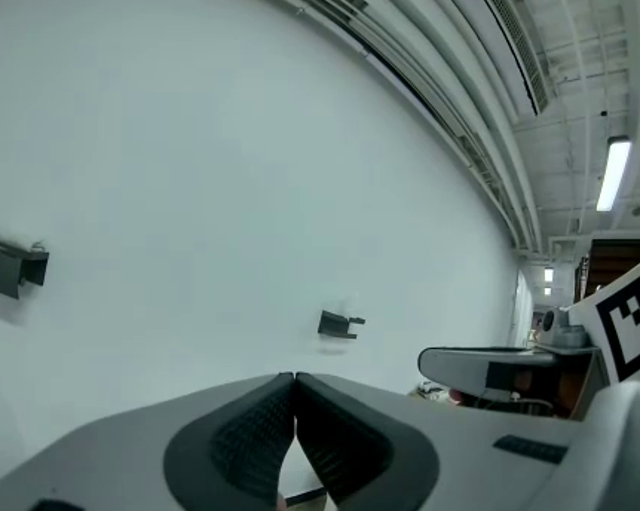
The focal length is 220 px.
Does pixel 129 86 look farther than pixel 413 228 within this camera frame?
No

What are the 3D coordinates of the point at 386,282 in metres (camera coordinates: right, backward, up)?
(0.346, -1.151, -0.141)

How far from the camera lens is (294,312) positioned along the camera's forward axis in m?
0.833

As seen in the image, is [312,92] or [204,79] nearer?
[204,79]

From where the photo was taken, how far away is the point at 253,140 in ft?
2.394

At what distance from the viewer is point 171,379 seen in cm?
56.4

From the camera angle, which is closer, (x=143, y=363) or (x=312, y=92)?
(x=143, y=363)

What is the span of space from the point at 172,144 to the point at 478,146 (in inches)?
85.14

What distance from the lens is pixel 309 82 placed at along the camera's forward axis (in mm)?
878

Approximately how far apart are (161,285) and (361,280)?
81.2 cm

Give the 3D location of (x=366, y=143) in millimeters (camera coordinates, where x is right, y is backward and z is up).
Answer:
(239, -1072, 563)

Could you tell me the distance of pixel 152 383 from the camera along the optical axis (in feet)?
1.729

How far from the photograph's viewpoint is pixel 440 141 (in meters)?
1.602

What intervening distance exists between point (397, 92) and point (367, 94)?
355mm

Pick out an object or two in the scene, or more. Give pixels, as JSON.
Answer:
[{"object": "holder", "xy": [11, 263]}, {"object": "strip lamp", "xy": [614, 171]}]

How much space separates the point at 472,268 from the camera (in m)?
1.936

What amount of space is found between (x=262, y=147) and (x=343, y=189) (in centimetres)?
39.6

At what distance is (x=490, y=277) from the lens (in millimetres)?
2357
